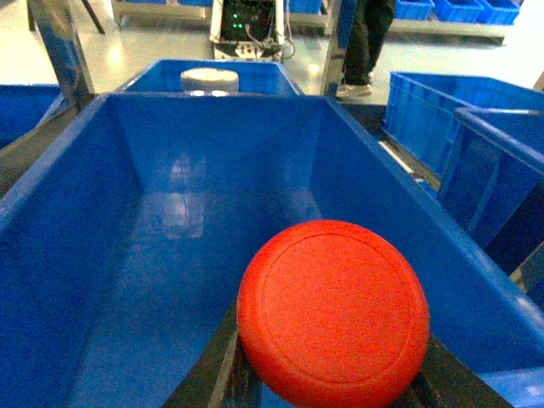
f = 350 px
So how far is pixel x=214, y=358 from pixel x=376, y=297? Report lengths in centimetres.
3.2cm

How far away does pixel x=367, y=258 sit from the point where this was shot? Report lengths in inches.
2.7in

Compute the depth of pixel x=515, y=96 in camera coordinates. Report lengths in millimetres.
909mm

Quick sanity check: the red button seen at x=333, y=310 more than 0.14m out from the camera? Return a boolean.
False

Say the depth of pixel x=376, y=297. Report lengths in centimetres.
6.5cm

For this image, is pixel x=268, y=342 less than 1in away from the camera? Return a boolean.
False

